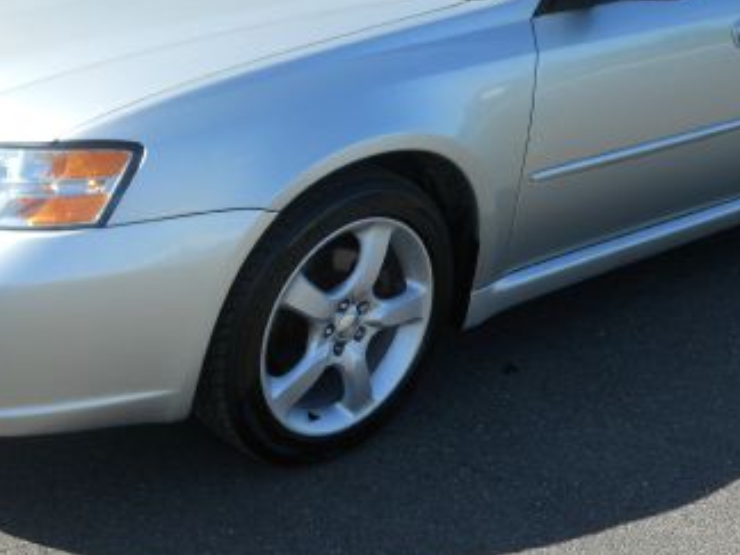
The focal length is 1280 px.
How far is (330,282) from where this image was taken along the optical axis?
3073mm

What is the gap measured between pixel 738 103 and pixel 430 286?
136 centimetres

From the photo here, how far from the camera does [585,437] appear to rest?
3.44 metres

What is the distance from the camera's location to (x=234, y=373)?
9.28 feet

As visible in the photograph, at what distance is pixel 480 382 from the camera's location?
144 inches

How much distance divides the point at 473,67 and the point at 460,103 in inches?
4.2

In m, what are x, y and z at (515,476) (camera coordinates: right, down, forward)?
(0.36, 0.49, 3.23)

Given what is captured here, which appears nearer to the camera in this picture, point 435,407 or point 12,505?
point 12,505

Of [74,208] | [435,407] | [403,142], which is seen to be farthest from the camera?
[435,407]

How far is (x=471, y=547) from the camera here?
294cm

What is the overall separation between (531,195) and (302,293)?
77 centimetres

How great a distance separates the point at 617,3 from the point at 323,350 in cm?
130

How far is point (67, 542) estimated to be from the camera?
9.16ft

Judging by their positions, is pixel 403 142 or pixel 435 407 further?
pixel 435 407

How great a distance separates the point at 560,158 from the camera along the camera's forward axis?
11.2 feet

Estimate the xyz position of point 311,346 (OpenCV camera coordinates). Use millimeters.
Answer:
(-139, 161, 3052)

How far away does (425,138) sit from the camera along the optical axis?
3.01m

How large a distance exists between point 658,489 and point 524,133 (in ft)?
3.09

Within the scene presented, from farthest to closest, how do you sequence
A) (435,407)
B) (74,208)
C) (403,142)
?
(435,407) > (403,142) > (74,208)

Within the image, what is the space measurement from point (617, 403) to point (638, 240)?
539 millimetres

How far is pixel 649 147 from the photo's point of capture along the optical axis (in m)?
3.70

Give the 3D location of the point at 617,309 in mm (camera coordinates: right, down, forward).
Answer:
(804, 101, 4223)
